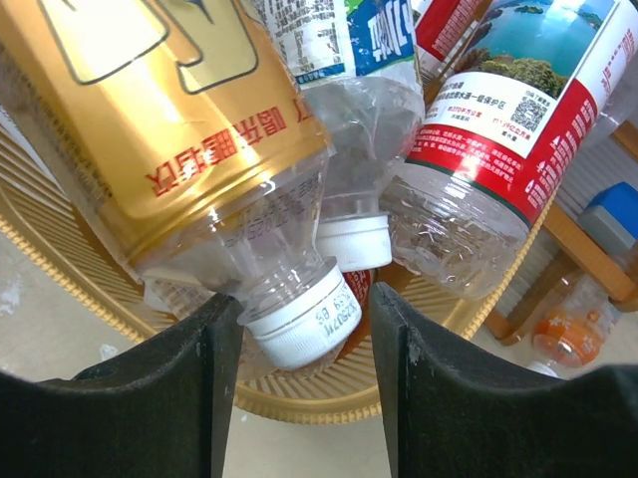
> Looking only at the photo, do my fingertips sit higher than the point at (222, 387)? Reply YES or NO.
YES
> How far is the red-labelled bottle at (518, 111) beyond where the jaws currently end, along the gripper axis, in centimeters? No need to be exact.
6
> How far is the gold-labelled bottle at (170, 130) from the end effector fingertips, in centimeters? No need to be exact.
8
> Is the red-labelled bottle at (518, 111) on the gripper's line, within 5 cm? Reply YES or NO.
NO
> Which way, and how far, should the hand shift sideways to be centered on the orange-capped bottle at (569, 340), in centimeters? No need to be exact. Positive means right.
27
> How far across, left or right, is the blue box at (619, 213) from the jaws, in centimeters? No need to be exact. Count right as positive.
26
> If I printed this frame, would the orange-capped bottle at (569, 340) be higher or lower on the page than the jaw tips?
lower
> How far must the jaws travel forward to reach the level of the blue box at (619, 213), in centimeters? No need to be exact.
16
